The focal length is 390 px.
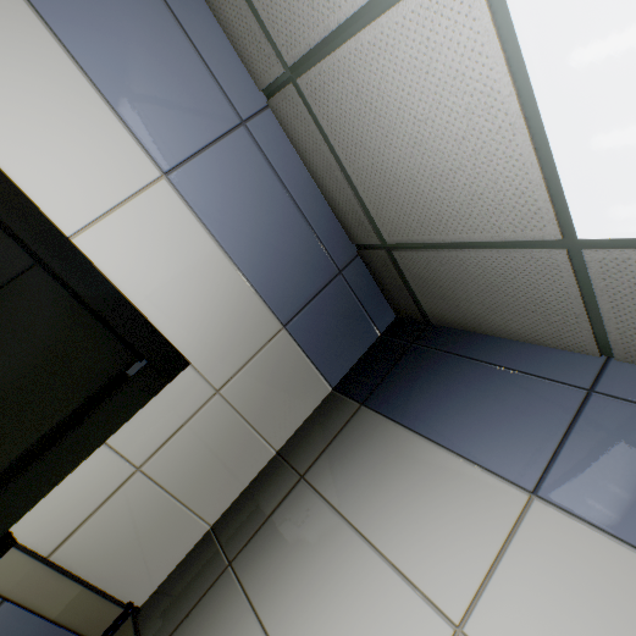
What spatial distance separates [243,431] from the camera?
7.34 feet

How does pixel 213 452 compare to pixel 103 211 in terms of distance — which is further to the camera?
pixel 213 452

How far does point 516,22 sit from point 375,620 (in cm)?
194

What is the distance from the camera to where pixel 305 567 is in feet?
5.67

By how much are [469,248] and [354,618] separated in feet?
5.03

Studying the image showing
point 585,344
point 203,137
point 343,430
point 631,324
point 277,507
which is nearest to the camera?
point 631,324

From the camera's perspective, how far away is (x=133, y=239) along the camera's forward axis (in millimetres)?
1800

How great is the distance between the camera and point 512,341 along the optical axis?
199 cm

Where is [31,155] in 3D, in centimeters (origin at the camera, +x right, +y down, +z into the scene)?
(-114, -65, 156)

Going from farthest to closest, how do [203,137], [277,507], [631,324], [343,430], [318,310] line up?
[318,310]
[343,430]
[277,507]
[203,137]
[631,324]

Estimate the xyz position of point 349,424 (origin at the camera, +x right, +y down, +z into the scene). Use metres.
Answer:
(0.18, 0.58, 2.21)

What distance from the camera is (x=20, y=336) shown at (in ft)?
5.70

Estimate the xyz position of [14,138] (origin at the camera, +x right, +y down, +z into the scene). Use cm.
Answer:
(-119, -71, 153)

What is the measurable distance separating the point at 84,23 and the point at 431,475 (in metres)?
2.39

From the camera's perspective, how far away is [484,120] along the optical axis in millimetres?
1256

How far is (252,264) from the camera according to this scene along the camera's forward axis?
212cm

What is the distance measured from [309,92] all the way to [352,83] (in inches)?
11.3

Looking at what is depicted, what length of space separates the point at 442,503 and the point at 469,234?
3.68 ft

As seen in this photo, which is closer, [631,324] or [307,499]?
[631,324]

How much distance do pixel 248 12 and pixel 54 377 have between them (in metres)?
1.85

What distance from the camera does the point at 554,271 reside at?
1502mm

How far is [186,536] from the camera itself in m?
2.15
